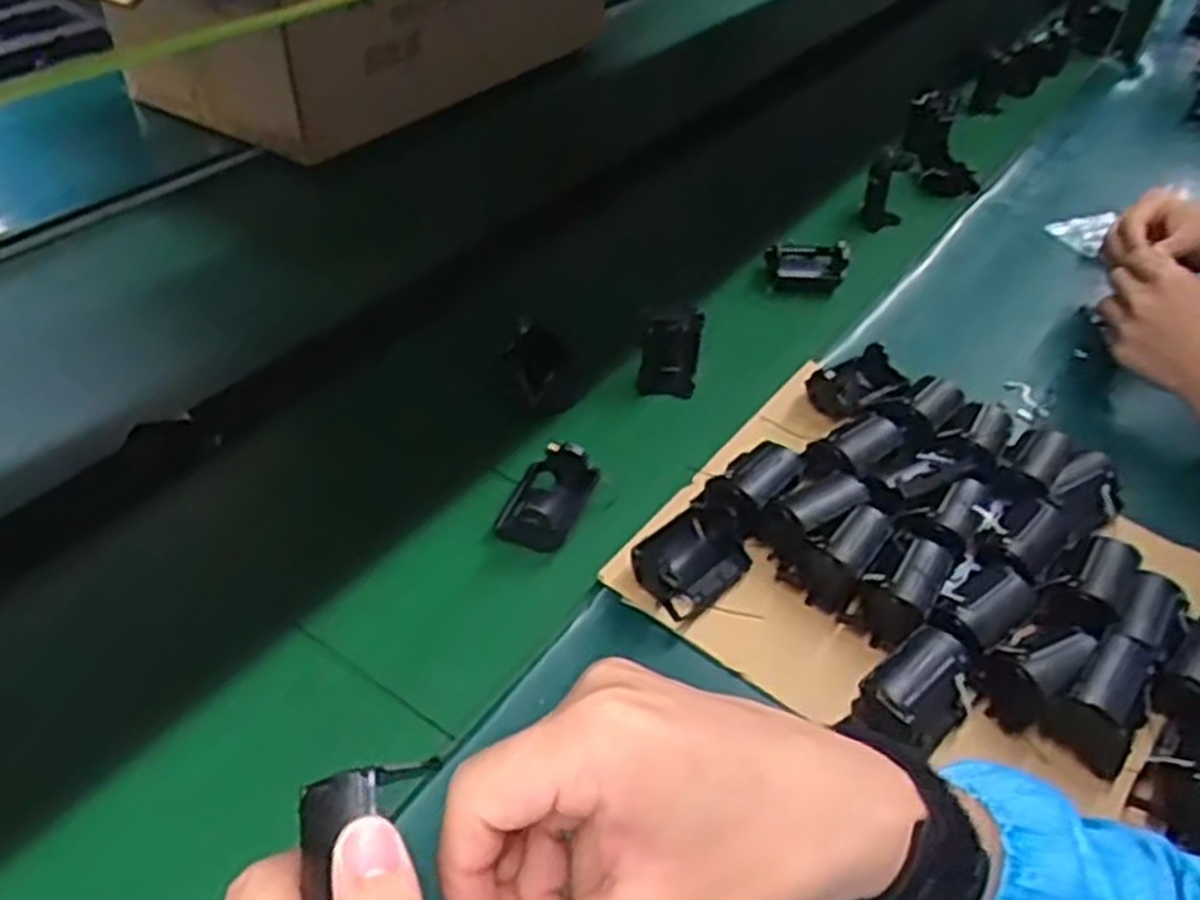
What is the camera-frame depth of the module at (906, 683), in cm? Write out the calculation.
Opposite edges: (945, 631), (893, 741)
Physical size across the view ≈ 7.0 cm
Apparent size = √((945 - 893)² + (741 - 631)²) = 122 px
Focal length ≈ 930 px
Depth = focal length × physical size / apparent size = 930 × 7.0 / 122 = 53.4 cm
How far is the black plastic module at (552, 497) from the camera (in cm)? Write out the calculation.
Opposite edges: (579, 446), (522, 547)
Physical size across the view ≈ 8.0 cm
Apparent size = √((579 - 522)² + (547 - 446)²) = 116 px
Depth = focal length × physical size / apparent size = 930 × 8.0 / 116 = 64.1 cm
